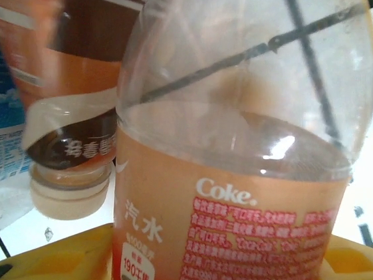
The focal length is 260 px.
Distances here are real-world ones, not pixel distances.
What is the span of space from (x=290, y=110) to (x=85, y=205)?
0.10 metres

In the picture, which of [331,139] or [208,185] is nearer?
[208,185]

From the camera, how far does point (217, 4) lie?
9.3 cm

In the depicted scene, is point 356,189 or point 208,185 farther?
point 356,189

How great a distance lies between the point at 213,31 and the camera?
0.314ft

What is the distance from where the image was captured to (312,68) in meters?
0.10

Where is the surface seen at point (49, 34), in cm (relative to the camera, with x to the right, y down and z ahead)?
(-3.8, -2.9, 7.3)

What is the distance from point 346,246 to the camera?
0.07 meters

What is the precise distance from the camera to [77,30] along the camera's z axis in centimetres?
7.3

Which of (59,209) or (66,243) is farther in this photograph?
(59,209)

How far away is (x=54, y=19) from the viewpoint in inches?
2.80

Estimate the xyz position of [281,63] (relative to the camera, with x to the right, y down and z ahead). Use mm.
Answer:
(37, -31, 103)

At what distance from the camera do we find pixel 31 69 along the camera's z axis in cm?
8.0

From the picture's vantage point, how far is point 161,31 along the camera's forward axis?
9.0 centimetres

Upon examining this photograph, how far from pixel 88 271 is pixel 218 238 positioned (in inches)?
1.36

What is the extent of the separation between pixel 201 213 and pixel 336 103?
83mm

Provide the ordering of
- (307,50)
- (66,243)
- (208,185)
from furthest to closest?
(307,50) > (66,243) > (208,185)

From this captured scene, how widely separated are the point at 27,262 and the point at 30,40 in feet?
0.20

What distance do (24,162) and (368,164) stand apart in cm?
14.7

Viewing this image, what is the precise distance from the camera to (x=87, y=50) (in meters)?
0.08

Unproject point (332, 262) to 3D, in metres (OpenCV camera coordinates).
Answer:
(0.040, 0.033, 0.070)

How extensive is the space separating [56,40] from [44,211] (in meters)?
0.07

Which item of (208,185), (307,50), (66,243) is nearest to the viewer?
(208,185)
